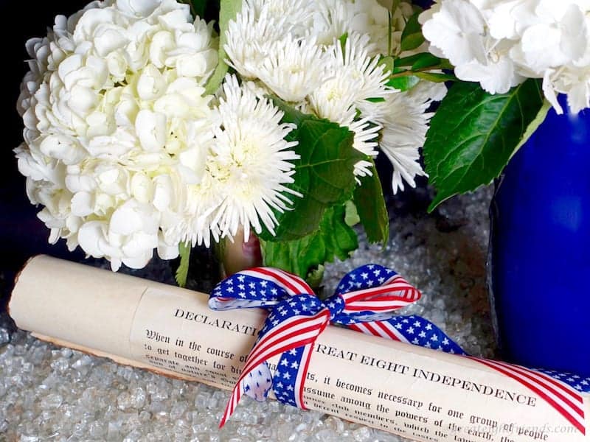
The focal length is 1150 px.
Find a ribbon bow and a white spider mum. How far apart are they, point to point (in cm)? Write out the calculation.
Ribbon bow: pixel (313, 317), depth ≈ 62.1 cm
White spider mum: pixel (249, 161), depth ≈ 57.7 cm
Offset in the image plane ≈ 8.9 cm
Depth offset = 62.1 − 57.7 = 4.4 cm
Straight-line distance = √(offset in the image plane² + depth offset²) = √(8.9² + 4.4²) = 9.9 cm
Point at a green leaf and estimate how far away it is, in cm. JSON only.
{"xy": [315, 172], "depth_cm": 59.7}
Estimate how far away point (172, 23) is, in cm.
57.3
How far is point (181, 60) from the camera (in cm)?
56.5
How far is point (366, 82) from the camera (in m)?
0.58
